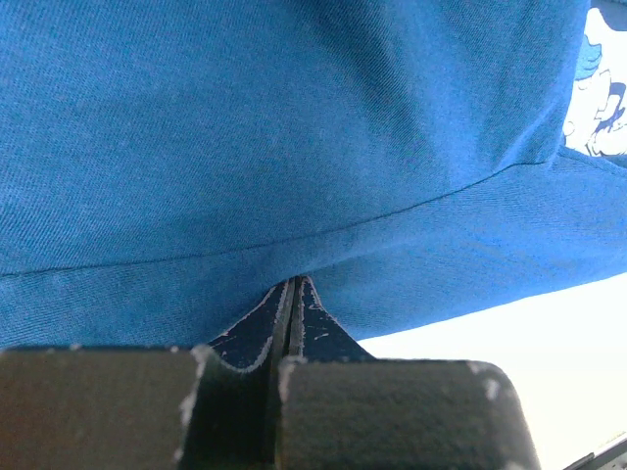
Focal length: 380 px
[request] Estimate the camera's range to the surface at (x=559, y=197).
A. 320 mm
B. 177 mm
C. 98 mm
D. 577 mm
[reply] B. 177 mm
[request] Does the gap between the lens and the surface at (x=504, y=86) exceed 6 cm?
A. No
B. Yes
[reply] B. Yes
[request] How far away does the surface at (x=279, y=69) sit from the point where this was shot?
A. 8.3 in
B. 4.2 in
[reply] B. 4.2 in
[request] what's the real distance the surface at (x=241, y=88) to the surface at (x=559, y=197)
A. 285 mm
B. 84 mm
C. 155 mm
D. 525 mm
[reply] C. 155 mm
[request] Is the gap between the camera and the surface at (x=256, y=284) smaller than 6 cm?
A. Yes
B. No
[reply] B. No
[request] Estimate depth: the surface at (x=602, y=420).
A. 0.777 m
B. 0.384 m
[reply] B. 0.384 m
